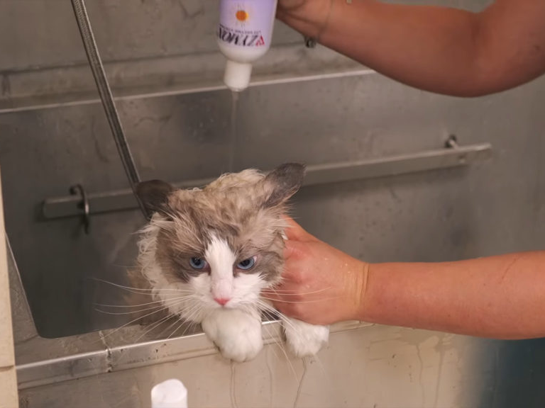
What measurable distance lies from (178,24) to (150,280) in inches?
31.2

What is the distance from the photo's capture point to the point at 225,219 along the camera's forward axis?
3.34 ft

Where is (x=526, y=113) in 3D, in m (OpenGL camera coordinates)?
(0.62, 0.22, -1.94)

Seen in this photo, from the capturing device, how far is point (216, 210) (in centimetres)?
102

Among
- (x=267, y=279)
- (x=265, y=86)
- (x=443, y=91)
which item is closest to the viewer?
(x=267, y=279)

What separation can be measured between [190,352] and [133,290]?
22cm

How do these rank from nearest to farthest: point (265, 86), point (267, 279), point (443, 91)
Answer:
point (267, 279) → point (443, 91) → point (265, 86)

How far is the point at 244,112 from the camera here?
1781mm

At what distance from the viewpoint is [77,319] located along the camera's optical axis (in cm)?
168

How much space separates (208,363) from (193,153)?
810 millimetres

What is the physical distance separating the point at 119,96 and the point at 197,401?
84 centimetres

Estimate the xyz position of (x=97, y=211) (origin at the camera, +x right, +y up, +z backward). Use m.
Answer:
(-0.38, -0.02, -1.71)

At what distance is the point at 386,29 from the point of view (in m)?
1.39

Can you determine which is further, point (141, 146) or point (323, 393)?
point (141, 146)

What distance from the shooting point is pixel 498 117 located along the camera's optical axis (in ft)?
6.36

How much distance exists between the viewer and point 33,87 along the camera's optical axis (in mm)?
1684

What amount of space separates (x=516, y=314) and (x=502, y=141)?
3.55 ft

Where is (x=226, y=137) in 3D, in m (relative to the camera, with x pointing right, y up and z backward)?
(-0.10, 0.15, -1.78)

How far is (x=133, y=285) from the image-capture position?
1.28m

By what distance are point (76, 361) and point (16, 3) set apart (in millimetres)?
922

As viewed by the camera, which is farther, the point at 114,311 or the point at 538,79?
the point at 538,79

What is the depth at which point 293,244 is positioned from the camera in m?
1.04

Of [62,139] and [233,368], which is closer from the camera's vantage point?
[233,368]
